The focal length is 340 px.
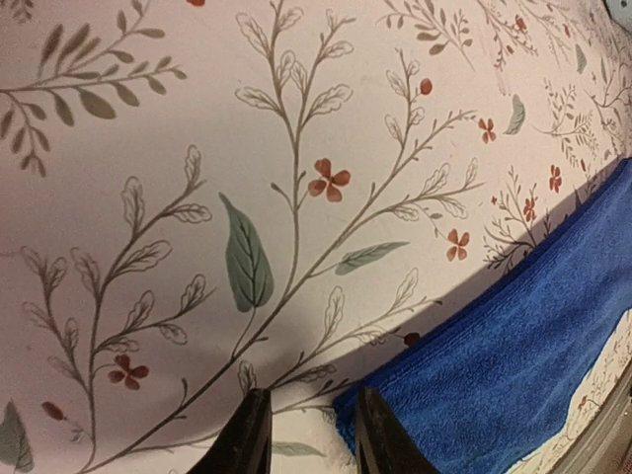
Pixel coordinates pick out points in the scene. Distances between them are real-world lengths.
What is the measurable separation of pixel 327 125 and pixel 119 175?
65 mm

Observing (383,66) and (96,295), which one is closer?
(96,295)

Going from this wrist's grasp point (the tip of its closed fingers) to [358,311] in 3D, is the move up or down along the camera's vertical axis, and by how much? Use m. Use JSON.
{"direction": "up", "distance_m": 0.025}

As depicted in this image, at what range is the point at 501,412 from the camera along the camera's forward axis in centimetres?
13.8

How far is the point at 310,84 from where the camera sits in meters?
0.101

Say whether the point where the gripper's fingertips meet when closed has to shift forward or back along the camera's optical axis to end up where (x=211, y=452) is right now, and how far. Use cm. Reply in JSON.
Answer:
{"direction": "back", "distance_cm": 3.4}

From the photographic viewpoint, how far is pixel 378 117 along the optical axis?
4.37 inches

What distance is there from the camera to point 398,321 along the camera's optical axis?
120 millimetres

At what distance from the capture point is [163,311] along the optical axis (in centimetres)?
8.9

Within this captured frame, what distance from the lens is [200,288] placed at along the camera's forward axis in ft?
0.305

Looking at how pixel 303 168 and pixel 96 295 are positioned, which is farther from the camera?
pixel 303 168

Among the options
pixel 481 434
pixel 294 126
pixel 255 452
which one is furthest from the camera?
pixel 481 434

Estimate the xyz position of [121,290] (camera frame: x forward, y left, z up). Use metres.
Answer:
(0.084, 0.054, -0.017)

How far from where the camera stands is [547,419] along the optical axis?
0.510 ft

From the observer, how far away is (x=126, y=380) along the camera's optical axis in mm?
85

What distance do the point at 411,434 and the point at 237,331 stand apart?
0.283ft

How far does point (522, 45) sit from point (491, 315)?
0.485ft

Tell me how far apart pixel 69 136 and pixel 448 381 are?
16.1 cm

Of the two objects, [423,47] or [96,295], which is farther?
[423,47]

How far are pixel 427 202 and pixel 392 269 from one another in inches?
1.12

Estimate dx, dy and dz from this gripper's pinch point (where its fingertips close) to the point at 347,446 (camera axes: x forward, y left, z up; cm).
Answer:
(2.2, -1.3, -3.4)

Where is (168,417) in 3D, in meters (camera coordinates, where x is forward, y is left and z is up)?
(0.090, 0.046, -0.059)

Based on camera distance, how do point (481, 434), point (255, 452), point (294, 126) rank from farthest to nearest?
point (481, 434), point (294, 126), point (255, 452)

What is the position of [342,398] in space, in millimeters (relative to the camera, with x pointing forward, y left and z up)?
(113, -11, -61)

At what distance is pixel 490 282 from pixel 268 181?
11.0 cm

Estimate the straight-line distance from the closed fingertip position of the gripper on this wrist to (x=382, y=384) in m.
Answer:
0.032

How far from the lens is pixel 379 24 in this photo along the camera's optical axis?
0.109m
